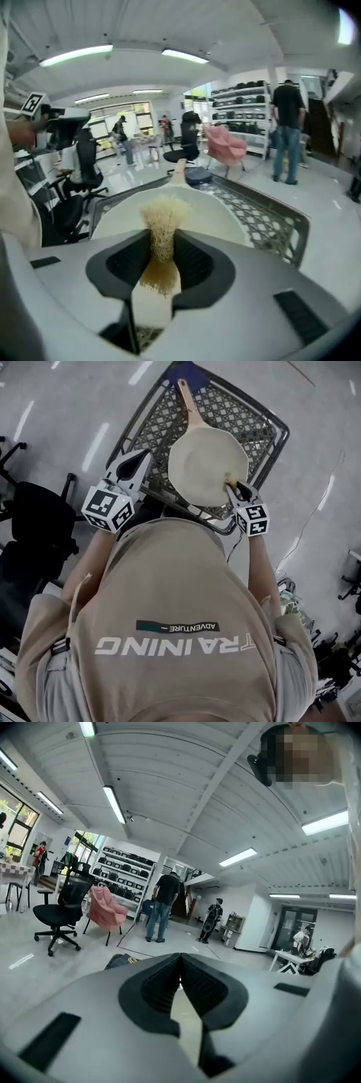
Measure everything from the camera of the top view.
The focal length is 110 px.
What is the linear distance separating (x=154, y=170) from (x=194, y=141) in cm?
126.9

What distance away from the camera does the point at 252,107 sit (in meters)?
2.397

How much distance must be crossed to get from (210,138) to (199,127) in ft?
1.076

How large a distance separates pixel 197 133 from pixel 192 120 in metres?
0.276

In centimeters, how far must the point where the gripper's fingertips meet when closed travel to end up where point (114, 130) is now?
325.5

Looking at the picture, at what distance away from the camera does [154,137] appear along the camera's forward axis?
2.553 m

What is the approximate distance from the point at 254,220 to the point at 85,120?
0.567 meters

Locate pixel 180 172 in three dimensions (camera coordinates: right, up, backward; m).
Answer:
(-0.001, 0.029, -0.384)

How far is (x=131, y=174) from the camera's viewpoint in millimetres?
2449

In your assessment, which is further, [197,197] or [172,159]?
[172,159]

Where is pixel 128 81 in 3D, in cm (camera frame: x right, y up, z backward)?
(-164.0, 342.3, -254.8)

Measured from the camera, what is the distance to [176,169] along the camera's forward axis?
402 mm

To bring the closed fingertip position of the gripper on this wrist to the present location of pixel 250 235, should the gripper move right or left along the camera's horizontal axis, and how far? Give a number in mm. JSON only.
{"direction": "right", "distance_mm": 227}

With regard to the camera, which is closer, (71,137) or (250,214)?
(71,137)

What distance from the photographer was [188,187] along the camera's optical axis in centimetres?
32.8

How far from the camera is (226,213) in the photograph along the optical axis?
8.96 inches

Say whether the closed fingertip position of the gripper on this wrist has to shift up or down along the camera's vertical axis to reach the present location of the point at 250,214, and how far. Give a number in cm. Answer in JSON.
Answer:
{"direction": "down", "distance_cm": 6.5}

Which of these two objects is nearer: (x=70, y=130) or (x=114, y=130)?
(x=70, y=130)

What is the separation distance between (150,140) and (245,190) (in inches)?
102.72

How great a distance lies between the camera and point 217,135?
209.6 centimetres

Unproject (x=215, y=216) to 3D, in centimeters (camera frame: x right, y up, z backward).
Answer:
(8.5, -8.5, -24.5)

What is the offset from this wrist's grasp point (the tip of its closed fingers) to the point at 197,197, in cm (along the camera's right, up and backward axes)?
(7.0, 0.3, -19.1)

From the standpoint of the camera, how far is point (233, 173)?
202.2cm

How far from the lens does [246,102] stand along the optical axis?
239.0 cm

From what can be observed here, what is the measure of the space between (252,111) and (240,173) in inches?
80.93

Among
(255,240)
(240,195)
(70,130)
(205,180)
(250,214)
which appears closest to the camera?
(70,130)

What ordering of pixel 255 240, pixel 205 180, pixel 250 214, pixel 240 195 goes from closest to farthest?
pixel 255 240
pixel 250 214
pixel 240 195
pixel 205 180
